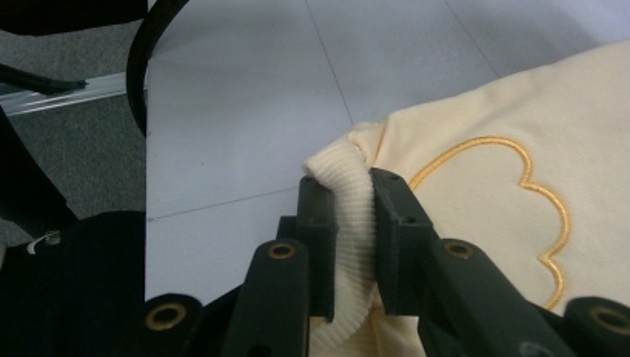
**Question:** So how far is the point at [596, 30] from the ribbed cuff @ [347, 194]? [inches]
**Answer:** 9.1in

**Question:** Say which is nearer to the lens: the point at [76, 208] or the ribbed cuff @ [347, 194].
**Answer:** the ribbed cuff @ [347, 194]

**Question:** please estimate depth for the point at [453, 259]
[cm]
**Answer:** 6.7cm

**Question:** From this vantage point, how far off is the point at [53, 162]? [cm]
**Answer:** 92.4cm

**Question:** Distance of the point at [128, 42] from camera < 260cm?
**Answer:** yep

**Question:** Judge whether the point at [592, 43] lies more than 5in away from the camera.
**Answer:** yep

